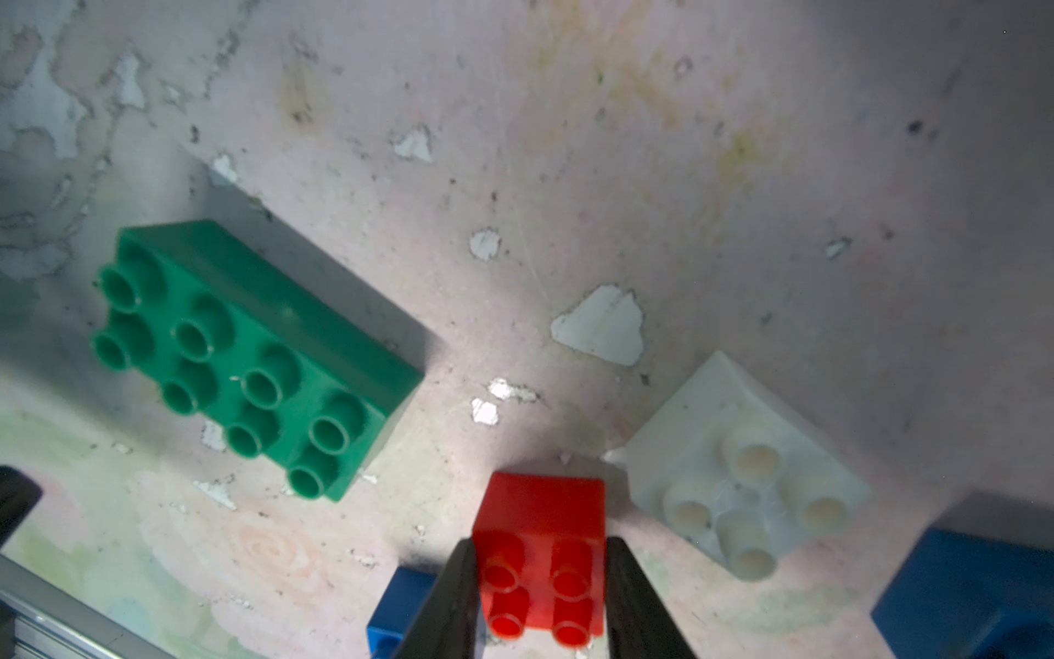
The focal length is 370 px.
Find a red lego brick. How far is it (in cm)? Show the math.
Location: (539, 518)
Opposite edges: (477, 559), (604, 562)
Apparent size = √((604 − 477)² + (562 − 559)²) = 127 px
True size ≈ 3.0 cm
Distance from the camera = focal length × true size / apparent size = 370 × 3.0 / 127 = 8.7 cm
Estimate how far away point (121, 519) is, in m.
0.145
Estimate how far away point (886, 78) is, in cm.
6.3
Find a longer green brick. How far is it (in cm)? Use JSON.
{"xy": [250, 355], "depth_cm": 8.0}
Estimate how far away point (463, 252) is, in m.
0.086
